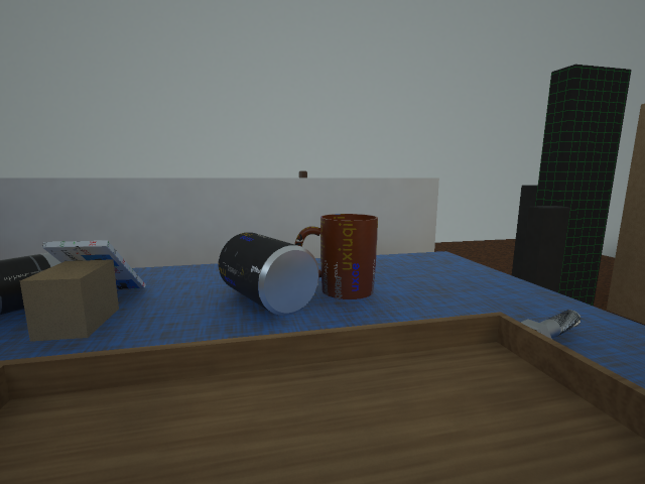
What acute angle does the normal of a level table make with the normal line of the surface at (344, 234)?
90 deg.
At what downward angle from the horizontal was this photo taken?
11 deg.
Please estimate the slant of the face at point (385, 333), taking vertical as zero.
0 deg.
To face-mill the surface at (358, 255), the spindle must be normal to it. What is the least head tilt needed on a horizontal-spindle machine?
1 deg.
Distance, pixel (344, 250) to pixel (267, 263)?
10 cm.
